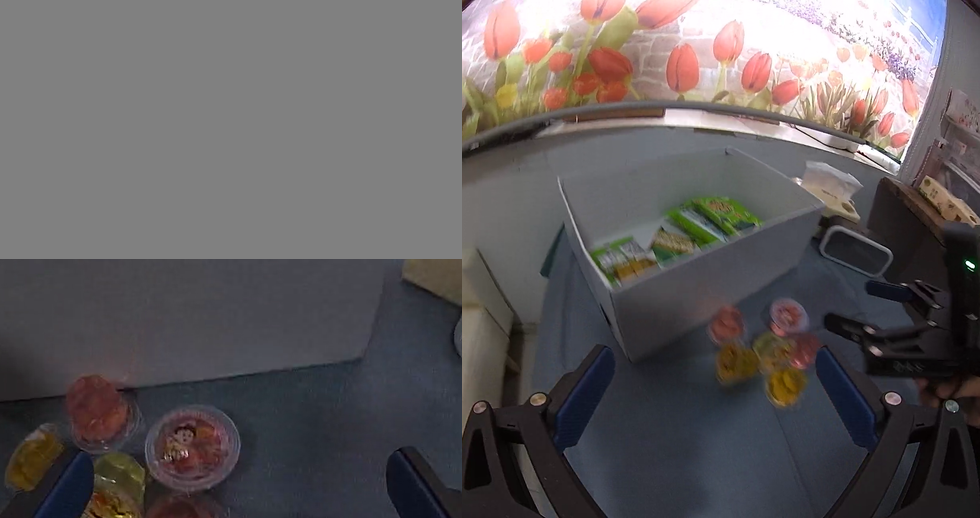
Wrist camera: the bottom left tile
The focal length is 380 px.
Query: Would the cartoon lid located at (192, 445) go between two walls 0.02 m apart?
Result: no
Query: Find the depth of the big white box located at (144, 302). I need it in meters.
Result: 0.190 m.
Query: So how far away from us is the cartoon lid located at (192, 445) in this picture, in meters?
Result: Somewhere near 0.184 m.
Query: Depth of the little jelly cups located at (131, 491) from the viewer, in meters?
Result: Roughly 0.173 m.
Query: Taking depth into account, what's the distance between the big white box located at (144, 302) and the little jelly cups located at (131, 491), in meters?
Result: Straight line: 0.095 m.
